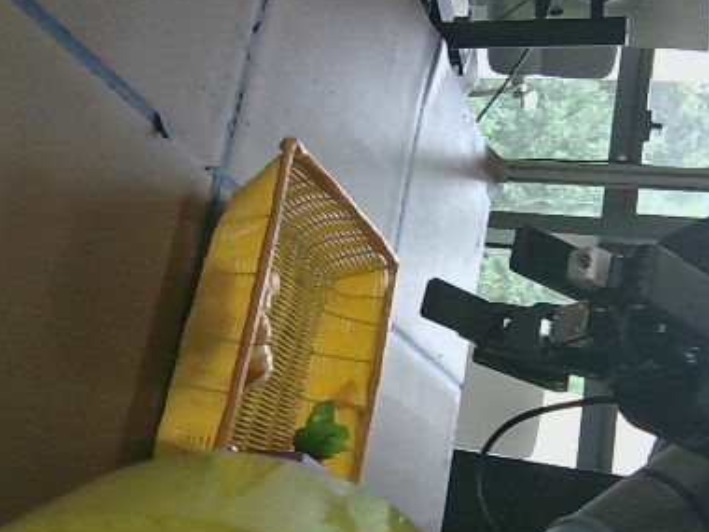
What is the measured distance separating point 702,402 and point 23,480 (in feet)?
1.279

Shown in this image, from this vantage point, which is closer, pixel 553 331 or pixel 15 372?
pixel 553 331

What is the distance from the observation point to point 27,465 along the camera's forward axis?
53.2 cm

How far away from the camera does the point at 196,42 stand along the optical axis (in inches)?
26.25

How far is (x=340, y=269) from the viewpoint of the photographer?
892 mm

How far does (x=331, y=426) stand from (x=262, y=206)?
24.3 cm

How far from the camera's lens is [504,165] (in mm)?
1521

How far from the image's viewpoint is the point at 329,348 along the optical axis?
88.1 centimetres

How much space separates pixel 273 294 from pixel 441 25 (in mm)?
784

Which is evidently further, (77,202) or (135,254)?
(135,254)

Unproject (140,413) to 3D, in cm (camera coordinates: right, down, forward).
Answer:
(-15.2, 10.6, 63.0)

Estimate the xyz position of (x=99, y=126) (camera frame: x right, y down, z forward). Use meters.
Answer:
(-0.163, -0.090, 0.573)

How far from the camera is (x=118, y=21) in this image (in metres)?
0.583

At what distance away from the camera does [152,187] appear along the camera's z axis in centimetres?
62.9

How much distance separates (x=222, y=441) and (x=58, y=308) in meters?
0.141

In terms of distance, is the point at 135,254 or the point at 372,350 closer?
the point at 135,254

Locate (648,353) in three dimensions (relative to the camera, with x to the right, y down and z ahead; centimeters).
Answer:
(13.5, 4.0, 39.1)

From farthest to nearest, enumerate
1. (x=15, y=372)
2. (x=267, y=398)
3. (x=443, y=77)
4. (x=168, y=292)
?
(x=443, y=77), (x=267, y=398), (x=168, y=292), (x=15, y=372)

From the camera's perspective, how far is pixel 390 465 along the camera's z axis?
1.132 m

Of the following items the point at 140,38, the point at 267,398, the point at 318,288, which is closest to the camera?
the point at 140,38

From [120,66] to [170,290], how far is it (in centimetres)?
16.5

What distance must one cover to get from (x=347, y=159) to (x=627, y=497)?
0.517 meters

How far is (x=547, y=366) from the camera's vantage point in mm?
437
